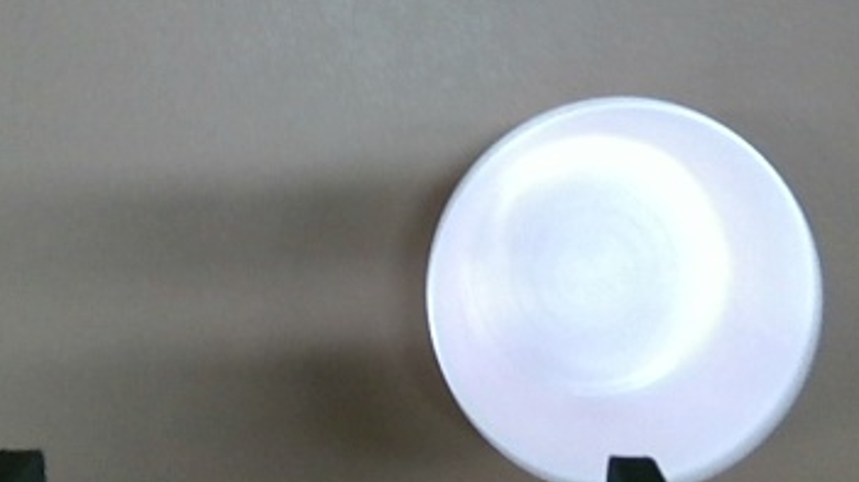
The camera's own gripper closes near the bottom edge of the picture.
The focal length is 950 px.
* **remaining stroke from fingertips to the white bowl seen at <622, 282>:** 16.4 centimeters
* **the white bowl seen at <622, 282> side relative to gripper (left/right):** right
